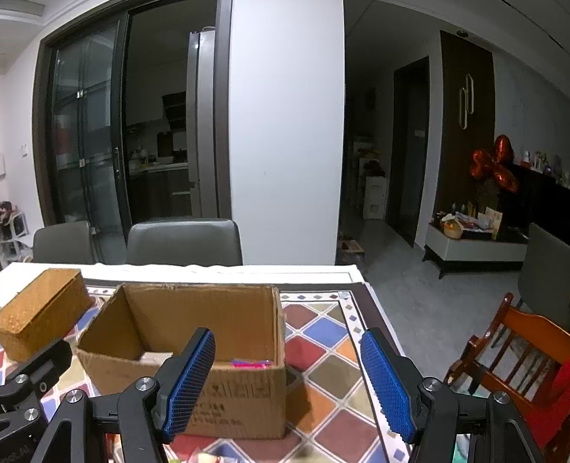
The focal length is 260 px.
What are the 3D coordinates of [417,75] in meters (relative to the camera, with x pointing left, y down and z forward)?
(-1.470, -1.819, 2.350)

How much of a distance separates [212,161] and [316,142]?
23.27 inches

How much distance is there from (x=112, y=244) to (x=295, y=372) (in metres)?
1.796

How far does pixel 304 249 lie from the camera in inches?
59.79

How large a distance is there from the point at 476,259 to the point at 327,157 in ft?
5.666

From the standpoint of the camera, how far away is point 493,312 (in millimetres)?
1530

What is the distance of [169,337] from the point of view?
0.357 m

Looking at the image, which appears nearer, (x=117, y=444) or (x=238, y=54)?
(x=117, y=444)

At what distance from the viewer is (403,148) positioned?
3.008m

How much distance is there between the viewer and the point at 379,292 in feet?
6.126

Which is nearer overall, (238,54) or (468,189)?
(238,54)

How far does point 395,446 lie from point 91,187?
6.659 feet

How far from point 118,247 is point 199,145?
938 mm

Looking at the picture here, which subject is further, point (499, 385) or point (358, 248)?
point (358, 248)

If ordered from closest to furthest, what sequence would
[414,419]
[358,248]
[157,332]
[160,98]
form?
[414,419]
[157,332]
[358,248]
[160,98]

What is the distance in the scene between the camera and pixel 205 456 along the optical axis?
21.8 centimetres

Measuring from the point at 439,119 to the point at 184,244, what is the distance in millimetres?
2370

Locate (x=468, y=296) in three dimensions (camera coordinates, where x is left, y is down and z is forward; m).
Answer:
(-1.520, 0.492, 1.760)

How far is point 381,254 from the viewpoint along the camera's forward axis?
249.3 cm

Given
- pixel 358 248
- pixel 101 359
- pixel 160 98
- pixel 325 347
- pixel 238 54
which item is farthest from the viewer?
pixel 160 98

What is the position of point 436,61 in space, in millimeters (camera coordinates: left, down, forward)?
(-1401, -1656, 1813)

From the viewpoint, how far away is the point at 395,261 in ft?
7.743

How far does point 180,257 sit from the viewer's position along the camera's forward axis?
0.730 m
